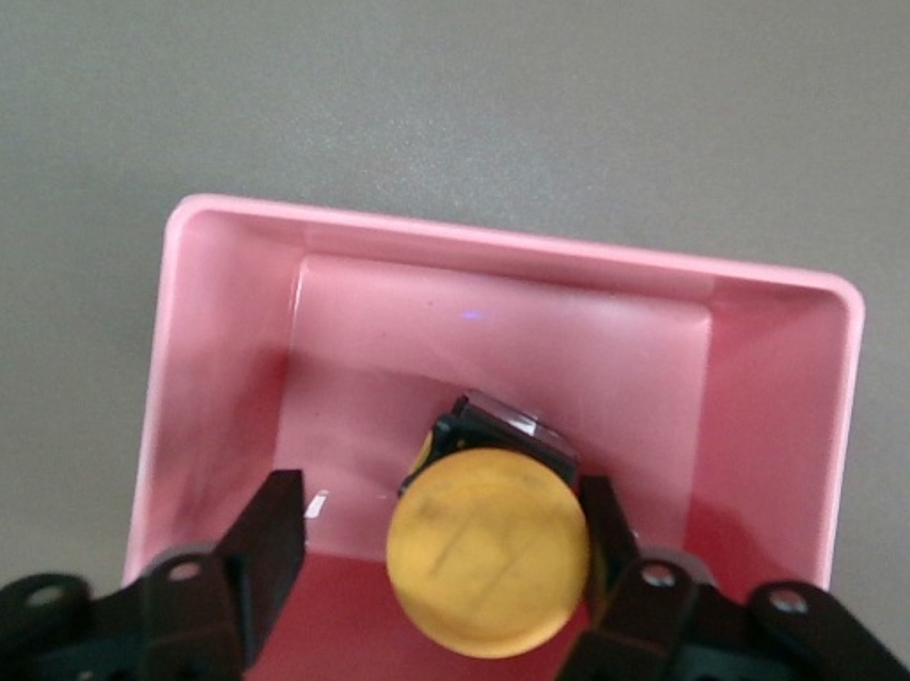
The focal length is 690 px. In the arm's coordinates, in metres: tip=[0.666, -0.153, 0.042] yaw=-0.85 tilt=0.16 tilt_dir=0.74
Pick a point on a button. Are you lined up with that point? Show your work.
Button: pixel (486, 547)
Spot straight below the gripper: (445, 507)
Gap right in the picture ≈ 0.010 m
Gap up in the picture ≈ 0.004 m
Picture right, in the arm's axes = (cos(yaw), sin(yaw)) = (cos(-0.85), sin(-0.85)) = (0.660, -0.751)
Picture up, in the arm's axes = (-sin(yaw), cos(yaw)) = (0.751, 0.660)
Move = gap right × picture right + gap up × picture up = 0.010 × (0.660, -0.751) + 0.004 × (0.751, 0.660) = (0.010, -0.005) m
Target = tip + move = (0.666, -0.153) + (0.010, -0.005) = (0.676, -0.158) m
Distance to move = √(0.010² + (-0.005)²) = 0.011 m
Lined up (within 0.02 m)? 0.011 < 0.02, so yes
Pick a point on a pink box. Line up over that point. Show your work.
Pink box: pixel (504, 247)
Spot straight below the gripper: (445, 507)
Gap right in the picture ≈ 0.015 m
Gap up in the picture ≈ 0.060 m
Picture right, in the arm's axes = (cos(yaw), sin(yaw)) = (cos(-0.85), sin(-0.85)) = (0.660, -0.751)
Picture up, in the arm's axes = (-sin(yaw), cos(yaw)) = (0.751, 0.660)
Move = gap right × picture right + gap up × picture up = 0.015 × (0.660, -0.751) + 0.060 × (0.751, 0.660) = (0.055, 0.028) m
Target = tip + move = (0.666, -0.153) + (0.055, 0.028) = (0.721, -0.125) m
Distance to move = √(0.055² + 0.028²) = 0.062 m
Lined up before the move (within 0.02 m)? 0.062 ≥ 0.02, so no
